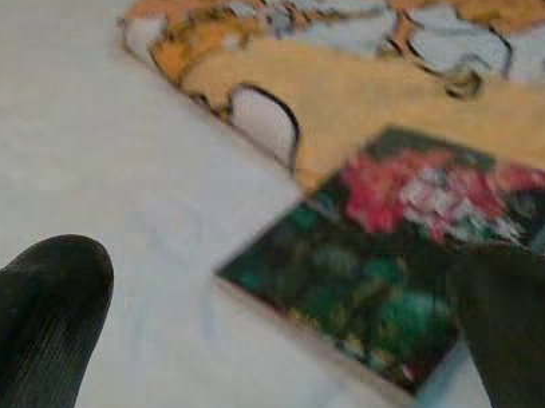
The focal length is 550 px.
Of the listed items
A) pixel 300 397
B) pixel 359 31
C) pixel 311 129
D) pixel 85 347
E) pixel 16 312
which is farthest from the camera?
pixel 359 31

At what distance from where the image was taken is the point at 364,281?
1.017 ft

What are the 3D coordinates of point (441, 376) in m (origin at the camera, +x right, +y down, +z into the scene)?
(0.083, 0.085, 0.271)

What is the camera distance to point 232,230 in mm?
366

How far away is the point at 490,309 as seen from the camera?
0.091 m

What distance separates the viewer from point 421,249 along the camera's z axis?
32.4cm

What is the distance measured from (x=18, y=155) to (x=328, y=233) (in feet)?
0.941

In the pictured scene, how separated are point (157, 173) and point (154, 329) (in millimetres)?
164

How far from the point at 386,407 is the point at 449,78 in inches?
13.14

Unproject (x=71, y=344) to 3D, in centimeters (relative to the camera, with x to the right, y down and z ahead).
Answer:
(-3.1, 2.2, 8.0)

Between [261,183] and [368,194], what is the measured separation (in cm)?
8.5

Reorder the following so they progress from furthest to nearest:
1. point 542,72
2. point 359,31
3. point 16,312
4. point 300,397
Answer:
point 359,31
point 542,72
point 300,397
point 16,312

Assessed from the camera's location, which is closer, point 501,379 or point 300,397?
point 501,379

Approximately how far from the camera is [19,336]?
6.3 centimetres

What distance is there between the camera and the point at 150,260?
345 millimetres

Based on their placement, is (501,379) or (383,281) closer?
(501,379)

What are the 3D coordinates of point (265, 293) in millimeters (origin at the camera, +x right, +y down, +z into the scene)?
(-4, 52, 313)

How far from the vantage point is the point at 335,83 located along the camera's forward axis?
1.605 ft

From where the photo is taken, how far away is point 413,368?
0.869ft

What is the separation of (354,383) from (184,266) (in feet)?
0.416

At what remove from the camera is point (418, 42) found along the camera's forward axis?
2.095 feet

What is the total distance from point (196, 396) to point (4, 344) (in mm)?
224

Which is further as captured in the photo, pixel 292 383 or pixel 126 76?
pixel 126 76
